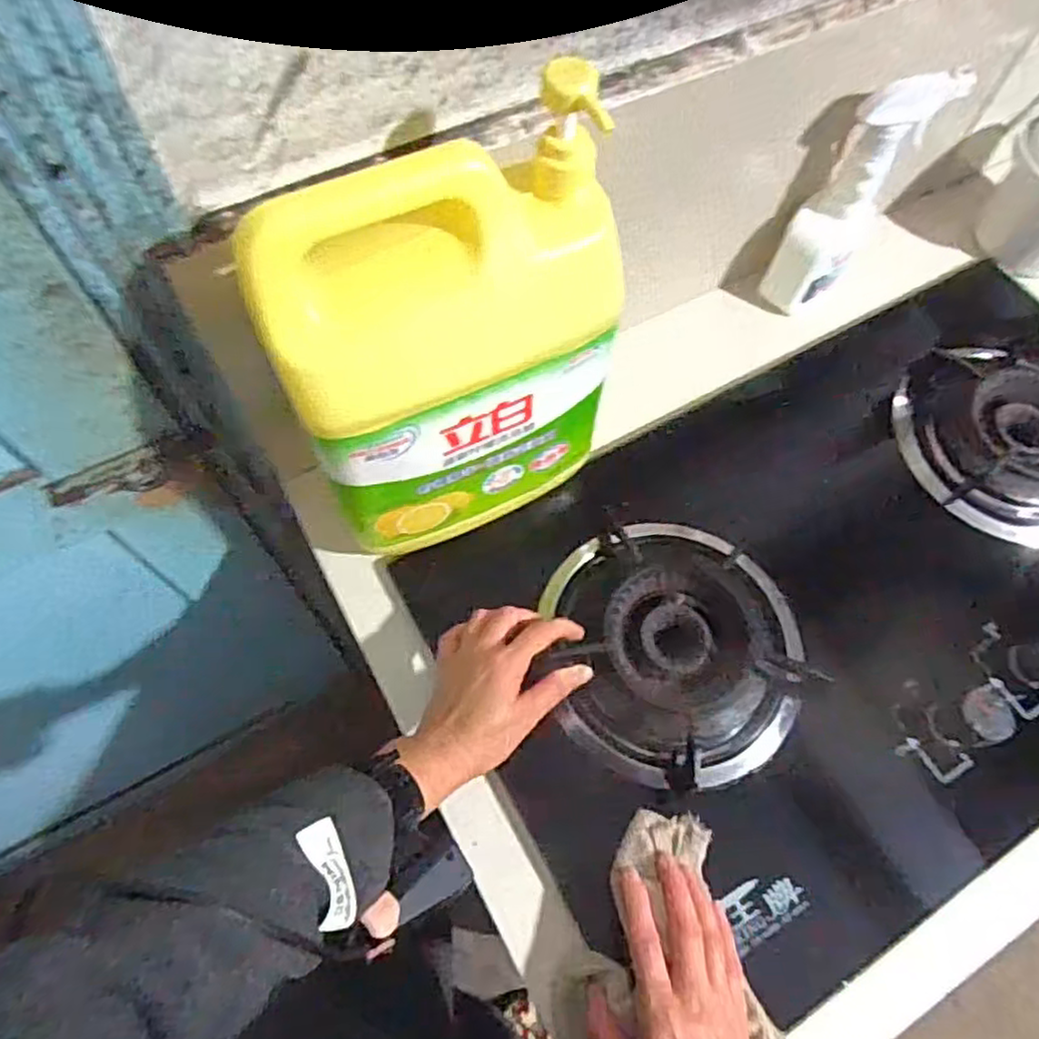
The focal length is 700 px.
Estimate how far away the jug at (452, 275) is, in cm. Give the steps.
Edge pixels: (245, 307), (612, 125)
True size ~ 28.6 cm
Apparent size = sqrt((612 - 245)**2 + (307 - 125)**2) = 410 px
Depth = focal length * true size / apparent size = 700 * 28.6 / 410 = 48.8 cm
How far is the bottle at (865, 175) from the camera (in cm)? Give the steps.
Edge pixels: (947, 70), (777, 312)
True size ~ 31.1 cm
Apparent size = sqrt((947 - 777)**2 + (312 - 70)**2) = 296 px
Depth = focal length * true size / apparent size = 700 * 31.1 / 296 = 73.5 cm
